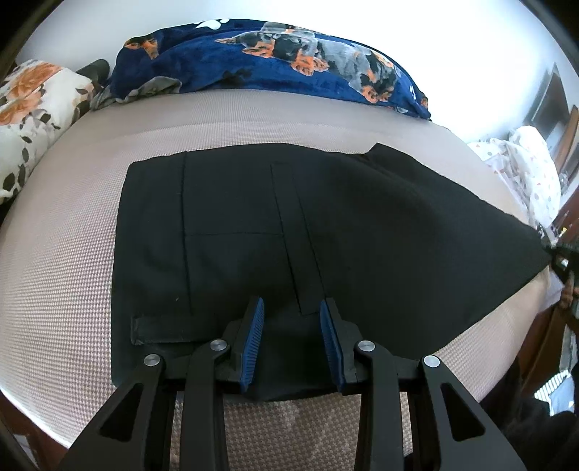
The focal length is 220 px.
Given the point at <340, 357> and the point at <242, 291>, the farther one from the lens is the point at <242, 291>.
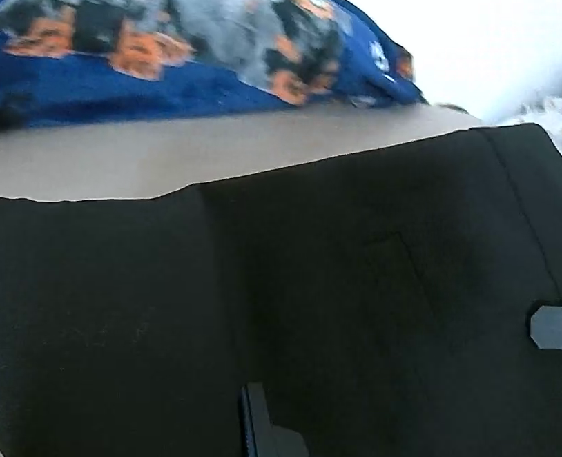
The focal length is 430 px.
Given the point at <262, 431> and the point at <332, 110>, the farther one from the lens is the point at <332, 110>.
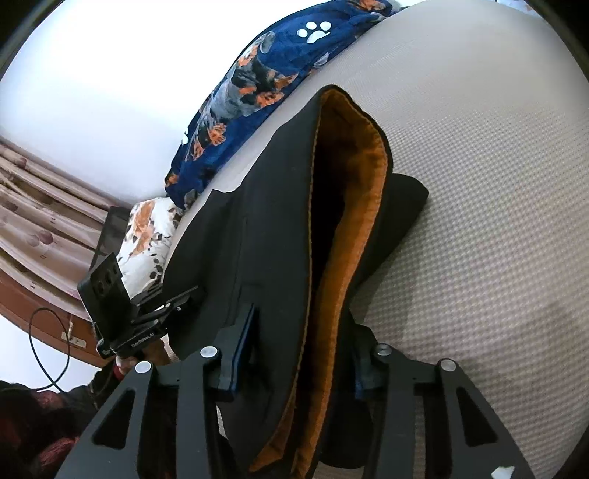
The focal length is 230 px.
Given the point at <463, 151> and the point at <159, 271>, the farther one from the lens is the point at <159, 271>.
